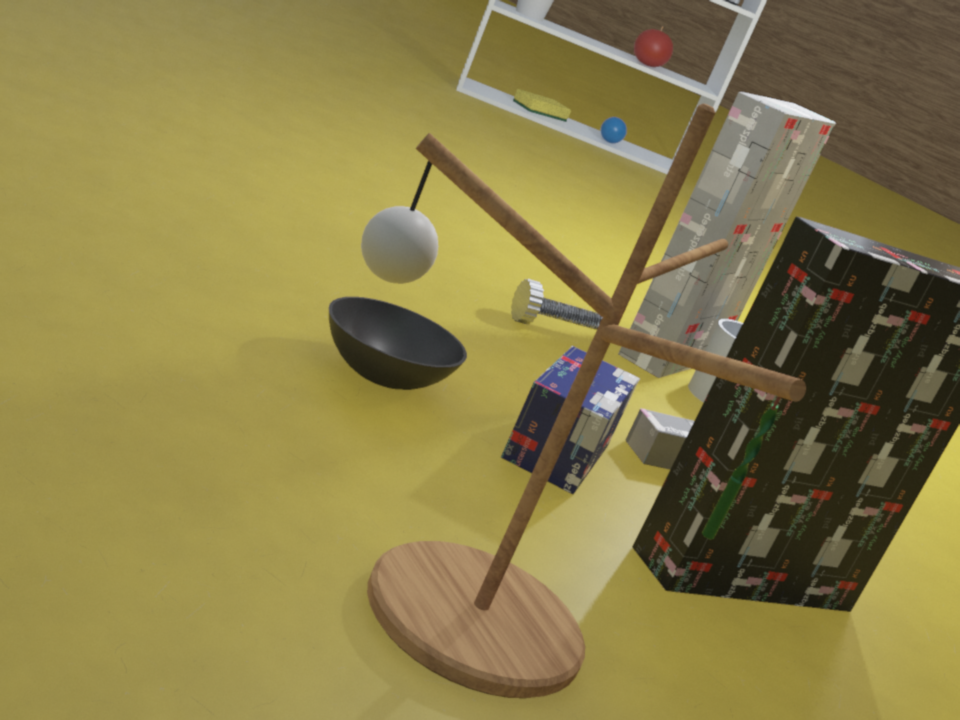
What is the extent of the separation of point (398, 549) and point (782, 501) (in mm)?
298

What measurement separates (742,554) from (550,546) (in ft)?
0.473

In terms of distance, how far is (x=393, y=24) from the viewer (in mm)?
3205

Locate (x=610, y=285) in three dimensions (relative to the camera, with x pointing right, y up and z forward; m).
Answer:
(0.173, 0.099, 1.641)

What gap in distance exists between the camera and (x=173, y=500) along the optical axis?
76.6 cm

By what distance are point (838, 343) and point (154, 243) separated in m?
0.633

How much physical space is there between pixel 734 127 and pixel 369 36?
5.677 feet

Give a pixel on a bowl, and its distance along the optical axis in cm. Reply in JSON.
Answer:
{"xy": [393, 339], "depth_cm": 111.4}

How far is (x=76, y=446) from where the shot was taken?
0.780 metres

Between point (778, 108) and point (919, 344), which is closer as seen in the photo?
point (919, 344)

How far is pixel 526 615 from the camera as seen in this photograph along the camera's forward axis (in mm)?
774

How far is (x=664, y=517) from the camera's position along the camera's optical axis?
0.922 meters

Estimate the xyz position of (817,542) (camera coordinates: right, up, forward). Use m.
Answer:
(0.257, -0.139, 0.940)

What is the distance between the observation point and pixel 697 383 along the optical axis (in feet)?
4.429

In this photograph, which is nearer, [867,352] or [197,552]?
[197,552]

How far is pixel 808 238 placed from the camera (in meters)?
0.841

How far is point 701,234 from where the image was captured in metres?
1.313

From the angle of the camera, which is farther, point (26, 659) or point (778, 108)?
point (778, 108)
